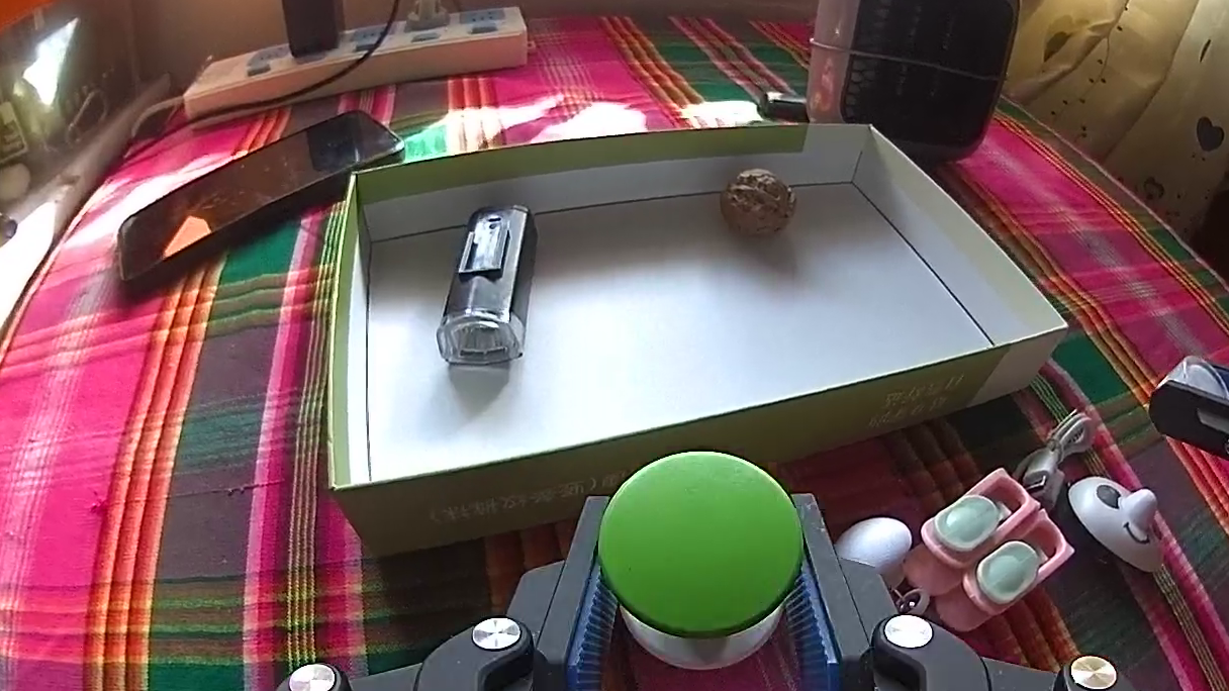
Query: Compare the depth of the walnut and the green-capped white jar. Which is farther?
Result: The walnut
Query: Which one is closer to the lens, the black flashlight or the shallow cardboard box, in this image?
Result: The black flashlight
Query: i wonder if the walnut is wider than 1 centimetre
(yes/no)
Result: Yes
